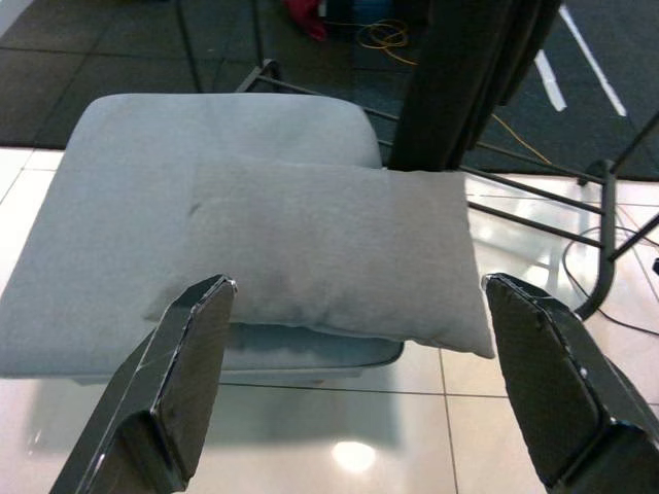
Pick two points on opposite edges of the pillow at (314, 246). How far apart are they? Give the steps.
Physical size ≈ 36.9 cm
Endpoints: (187, 232), (475, 265)
Size in pixels = sqrt((475 - 187)^2 + (265 - 232)^2) = 290 px
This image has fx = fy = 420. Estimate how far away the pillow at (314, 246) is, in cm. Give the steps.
Depth = focal length * physical size / size in pixels = 420 * 36.9 / 290 = 53.4 cm
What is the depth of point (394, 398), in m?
0.870
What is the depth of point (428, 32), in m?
0.486
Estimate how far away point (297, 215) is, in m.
0.515
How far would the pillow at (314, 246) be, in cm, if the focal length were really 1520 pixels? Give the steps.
Depth = focal length * physical size / size in pixels = 1520 * 36.9 / 290 = 193.4 cm
